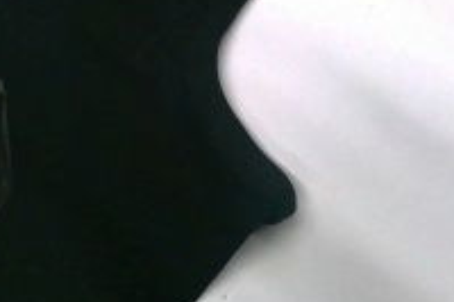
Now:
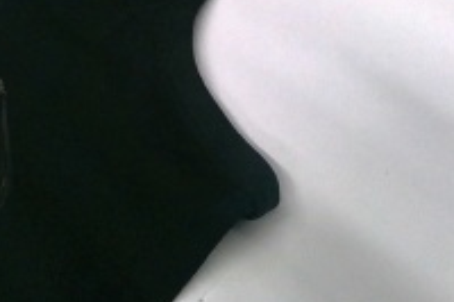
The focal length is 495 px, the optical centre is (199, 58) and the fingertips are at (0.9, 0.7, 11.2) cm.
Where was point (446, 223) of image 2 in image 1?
[445, 232]
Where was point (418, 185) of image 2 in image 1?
[421, 198]
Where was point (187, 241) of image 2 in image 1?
[213, 243]
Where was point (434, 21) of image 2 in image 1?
[435, 52]
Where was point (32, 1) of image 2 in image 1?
[70, 24]
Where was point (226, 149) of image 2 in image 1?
[247, 162]
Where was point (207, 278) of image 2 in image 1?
[231, 276]
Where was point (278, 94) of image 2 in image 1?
[294, 114]
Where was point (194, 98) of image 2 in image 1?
[218, 115]
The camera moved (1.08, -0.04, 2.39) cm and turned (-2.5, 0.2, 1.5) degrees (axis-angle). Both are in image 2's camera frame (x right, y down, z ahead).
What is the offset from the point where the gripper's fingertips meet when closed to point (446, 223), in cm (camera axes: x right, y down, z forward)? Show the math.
Match in image 1: (445, 232)
Lens distortion: small
Corrected for the turn = (445, 232) rotated by (2.5, -0.2, -1.5) degrees = (444, 201)
Shift in y = 201 − 223 = -22 px
Pixels from centre = 201 − 58 = 143 px
Depth = (focal length × move down − pixels from centre × move ahead) ÷ shift = (495 × (-0.04) − 143 × 2.39) ÷ (-22) = (-19.8 − 341.77) ÷ (-22) = -361.57 ÷ (-22) = 16.4 cm
Right of the camera = (x − centre x) × depth ÷ focal length = (446 − 199) × 16.4 ÷ 495 = 8.2 cm
Down from the camera = (y − centre y) × depth ÷ focal length = (223 − 58) × 16.4 ÷ 495 = 5.5 cm
From the fingertips = (right, down, depth) − fingertips = (8.2, 5.5, 16.4) − (0.9, 0.7, 11.2) = (7.3, 4.8, 5.2) cm
Is that point where the fingertips would close? no
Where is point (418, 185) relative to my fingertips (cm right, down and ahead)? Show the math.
Match in image 1: (421, 198)
Lens distortion: small
Corrected for the turn = (421, 198) rotated by (2.5, -0.2, -1.5) degrees = (420, 169)
Shift in y = 169 − 185 = -16 px
Pixels from centre = 169 − 58 = 111 px
Depth = (focal length × move down − pixels from centre × move ahead) ÷ shift = (495 × (-0.04) − 111 × 2.39) ÷ (-16) = (-19.8 − 265.29) ÷ (-16) = -285.09 ÷ (-16) = 17.8 cm
Right of the camera = (x − centre x) × depth ÷ focal length = (418 − 199) × 17.8 ÷ 495 = 7.9 cm
Down from the camera = (y − centre y) × depth ÷ focal length = (185 − 58) × 17.8 ÷ 495 = 4.6 cm
From the fingertips = (right, down, depth) − fingertips = (7.9, 4.6, 17.8) − (0.9, 0.7, 11.2) = (7.0, 3.9, 6.6) cm
Is that point where the fingertips would close? no
